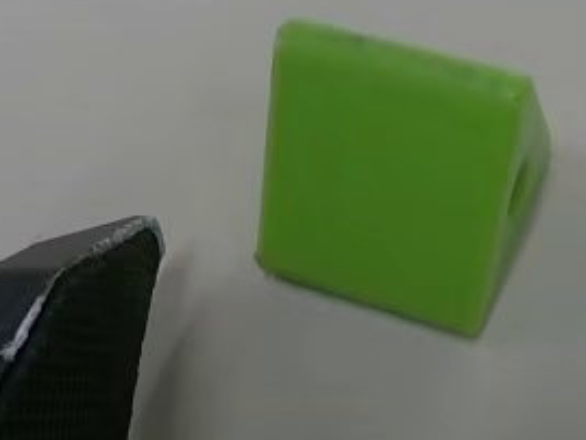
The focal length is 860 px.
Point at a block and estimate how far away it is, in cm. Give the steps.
Position in the image: (408, 153)
Endpoints: (363, 300), (424, 50)
Size in the image = √((424 - 363)² + (300 - 50)²) = 257 px
Physical size ≈ 3.0 cm
Distance from the camera = focal length × physical size / size in the image = 860 × 3.0 / 257 = 10.0 cm
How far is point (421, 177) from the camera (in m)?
0.093
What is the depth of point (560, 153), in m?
0.119
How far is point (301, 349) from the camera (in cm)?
10.3
